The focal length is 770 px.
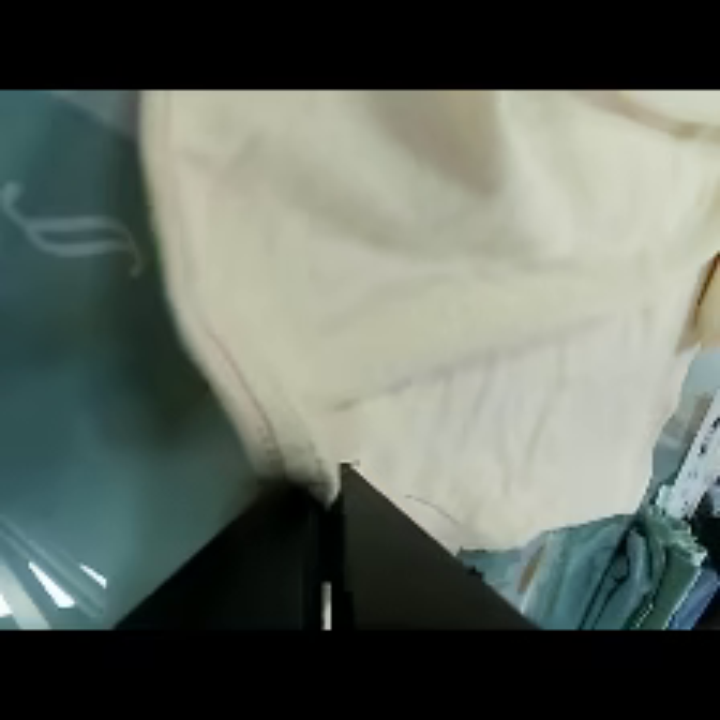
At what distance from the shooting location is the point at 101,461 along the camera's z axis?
0.549 ft

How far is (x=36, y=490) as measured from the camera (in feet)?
0.52

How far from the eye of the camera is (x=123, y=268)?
0.500ft

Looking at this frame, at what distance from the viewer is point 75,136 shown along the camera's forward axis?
5.29 inches

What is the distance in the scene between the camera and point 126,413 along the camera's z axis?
0.17 metres

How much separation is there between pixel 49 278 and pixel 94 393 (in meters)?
0.03

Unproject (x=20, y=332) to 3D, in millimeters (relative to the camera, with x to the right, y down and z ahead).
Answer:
(-57, -7, 141)

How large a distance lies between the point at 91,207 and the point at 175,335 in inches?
1.45

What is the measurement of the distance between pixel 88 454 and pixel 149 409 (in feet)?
0.05

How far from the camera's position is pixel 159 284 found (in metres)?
0.16

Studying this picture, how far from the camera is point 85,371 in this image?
0.509 ft

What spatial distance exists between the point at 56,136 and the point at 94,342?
0.134 ft

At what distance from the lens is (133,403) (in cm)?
16.8

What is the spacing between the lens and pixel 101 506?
172 mm

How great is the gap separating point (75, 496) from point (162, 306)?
0.04 meters

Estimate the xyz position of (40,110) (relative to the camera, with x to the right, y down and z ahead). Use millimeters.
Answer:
(-49, -43, 128)

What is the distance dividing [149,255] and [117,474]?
50 millimetres

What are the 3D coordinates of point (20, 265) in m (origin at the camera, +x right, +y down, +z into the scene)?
(-0.055, -0.019, 0.136)
